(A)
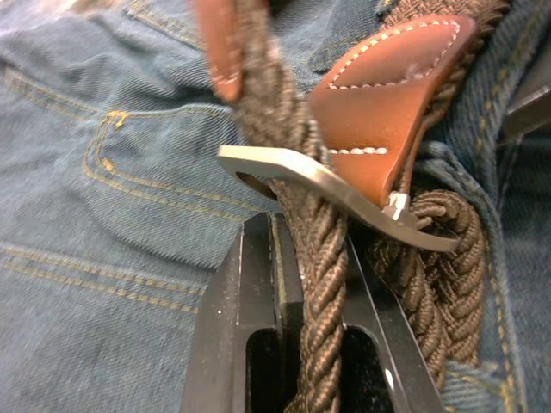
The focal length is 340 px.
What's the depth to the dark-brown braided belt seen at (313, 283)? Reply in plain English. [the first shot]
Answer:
Close to 5.9 centimetres.
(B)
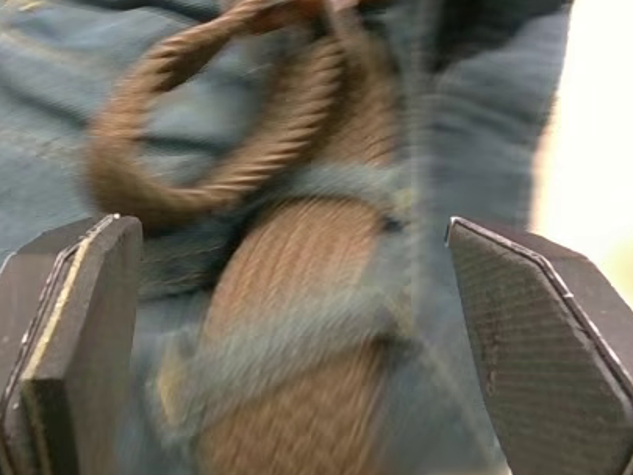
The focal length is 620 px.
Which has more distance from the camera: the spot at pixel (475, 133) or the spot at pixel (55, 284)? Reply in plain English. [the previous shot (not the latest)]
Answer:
That would be the spot at pixel (55, 284).
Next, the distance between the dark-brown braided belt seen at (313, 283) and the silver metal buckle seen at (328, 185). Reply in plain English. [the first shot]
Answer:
Estimated: 1.7 centimetres.
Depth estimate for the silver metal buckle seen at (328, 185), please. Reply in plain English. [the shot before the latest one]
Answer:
Somewhere near 5.6 centimetres.
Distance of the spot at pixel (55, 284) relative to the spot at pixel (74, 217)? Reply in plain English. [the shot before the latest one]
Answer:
Somewhere around 2.9 centimetres.
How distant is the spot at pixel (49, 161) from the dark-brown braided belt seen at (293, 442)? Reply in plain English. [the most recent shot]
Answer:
Roughly 12.0 centimetres.
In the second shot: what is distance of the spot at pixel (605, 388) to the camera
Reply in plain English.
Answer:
I'd estimate 6.7 centimetres.
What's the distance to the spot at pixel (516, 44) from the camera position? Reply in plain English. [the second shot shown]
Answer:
Maybe 21.8 centimetres.
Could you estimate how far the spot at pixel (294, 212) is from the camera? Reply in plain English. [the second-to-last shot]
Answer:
About 6.7 centimetres from the camera.
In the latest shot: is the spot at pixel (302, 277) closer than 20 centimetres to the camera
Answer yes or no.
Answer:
Yes.
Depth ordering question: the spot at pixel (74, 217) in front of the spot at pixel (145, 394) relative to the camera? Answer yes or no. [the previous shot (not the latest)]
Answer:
No.
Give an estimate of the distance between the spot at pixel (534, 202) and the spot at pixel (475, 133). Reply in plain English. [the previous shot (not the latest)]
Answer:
approx 3.2 centimetres
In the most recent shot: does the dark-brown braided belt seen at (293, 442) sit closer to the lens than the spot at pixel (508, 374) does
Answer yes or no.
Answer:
No.
